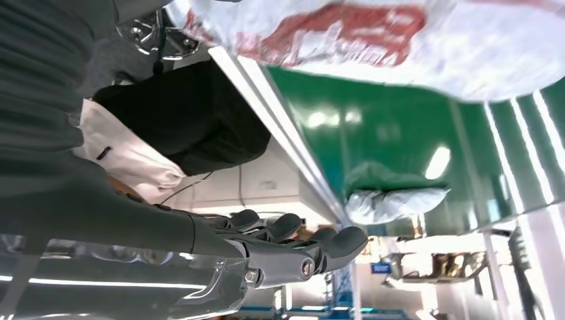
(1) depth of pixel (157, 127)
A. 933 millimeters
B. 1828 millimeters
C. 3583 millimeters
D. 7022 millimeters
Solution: A.
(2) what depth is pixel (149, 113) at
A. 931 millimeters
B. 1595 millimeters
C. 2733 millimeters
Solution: A.
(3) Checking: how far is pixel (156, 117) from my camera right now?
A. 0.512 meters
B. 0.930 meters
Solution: B.
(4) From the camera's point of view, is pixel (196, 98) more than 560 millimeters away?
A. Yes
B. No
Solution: A.
